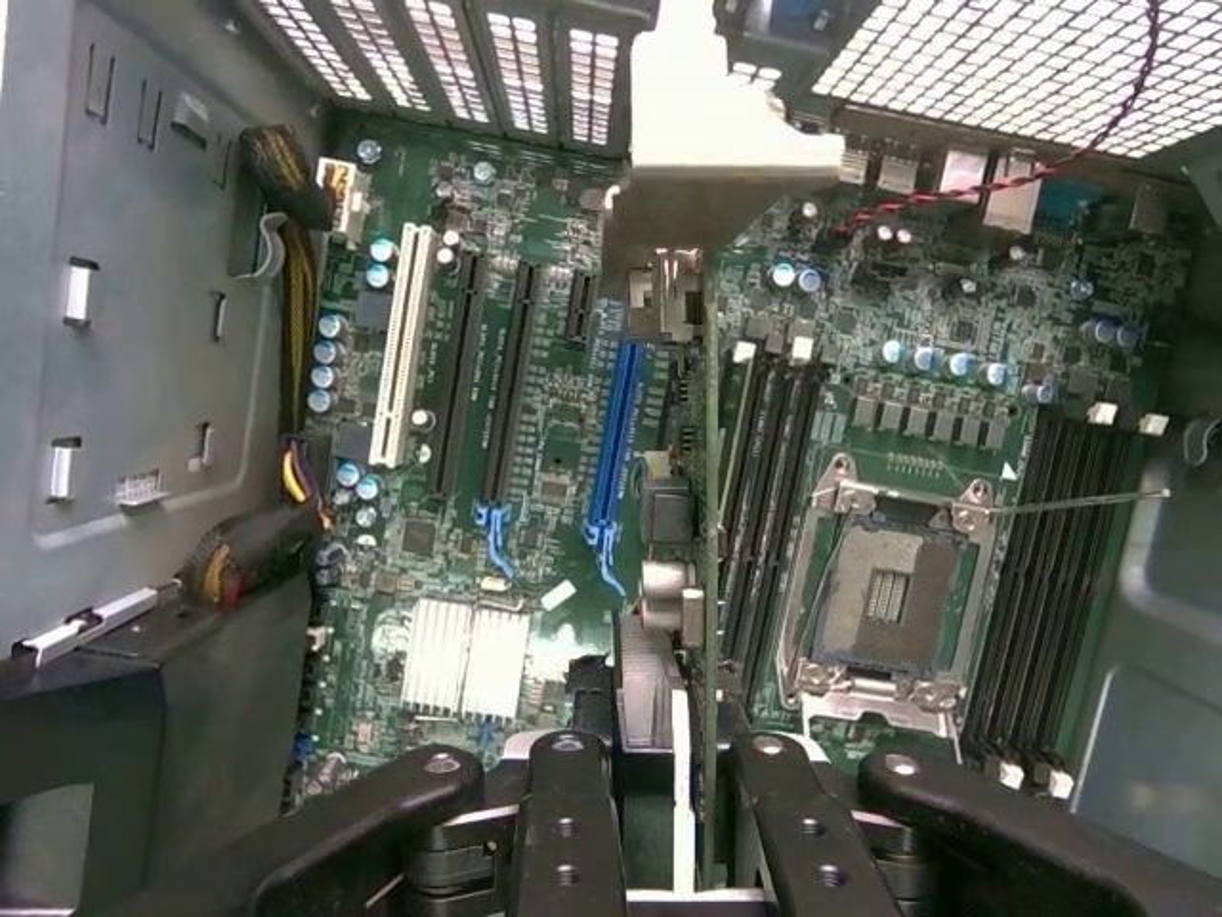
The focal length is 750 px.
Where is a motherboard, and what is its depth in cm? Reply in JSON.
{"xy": [927, 371], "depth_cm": 28.5}
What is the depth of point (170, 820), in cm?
18.3
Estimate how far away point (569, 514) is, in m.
0.29
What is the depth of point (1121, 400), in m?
0.28
